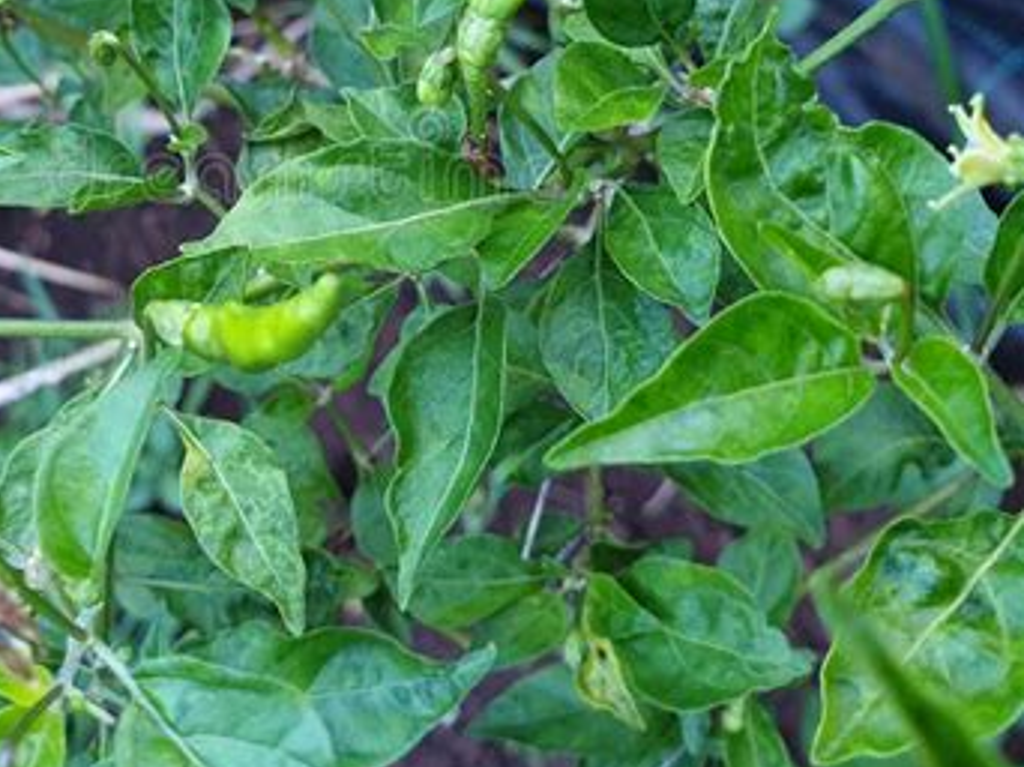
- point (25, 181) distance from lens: 425 mm
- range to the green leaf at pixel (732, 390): 346 mm
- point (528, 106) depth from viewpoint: 418 mm
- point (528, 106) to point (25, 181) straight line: 79 mm
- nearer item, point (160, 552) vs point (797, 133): point (797, 133)
